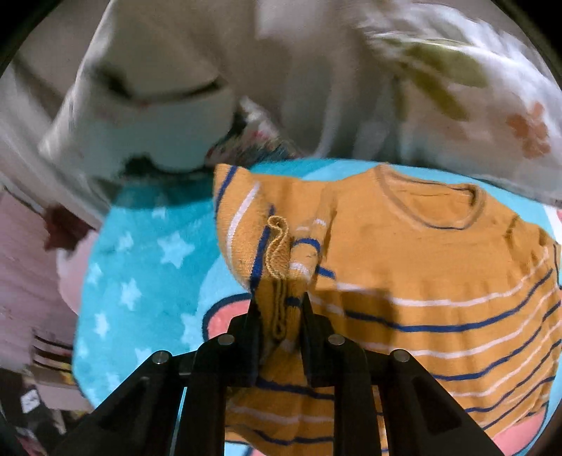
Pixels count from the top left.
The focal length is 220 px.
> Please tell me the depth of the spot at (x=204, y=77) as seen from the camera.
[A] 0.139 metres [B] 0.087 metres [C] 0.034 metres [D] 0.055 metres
A
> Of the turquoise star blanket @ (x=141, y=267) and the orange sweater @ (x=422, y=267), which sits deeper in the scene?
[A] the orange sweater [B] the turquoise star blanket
B
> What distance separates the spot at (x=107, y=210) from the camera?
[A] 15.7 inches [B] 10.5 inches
A
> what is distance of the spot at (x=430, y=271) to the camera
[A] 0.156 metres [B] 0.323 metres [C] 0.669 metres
A
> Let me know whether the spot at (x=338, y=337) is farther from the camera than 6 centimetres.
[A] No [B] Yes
B
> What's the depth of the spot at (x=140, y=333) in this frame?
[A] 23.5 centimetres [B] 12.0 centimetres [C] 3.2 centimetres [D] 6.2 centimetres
A
